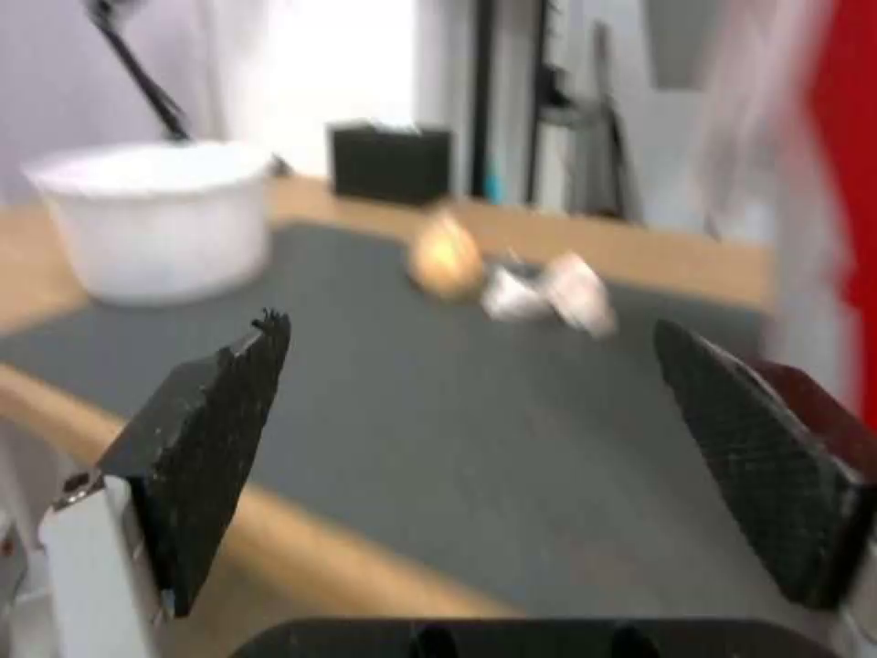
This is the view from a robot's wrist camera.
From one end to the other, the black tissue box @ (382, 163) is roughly 22 centimeters.
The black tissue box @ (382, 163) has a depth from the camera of 78 centimeters.
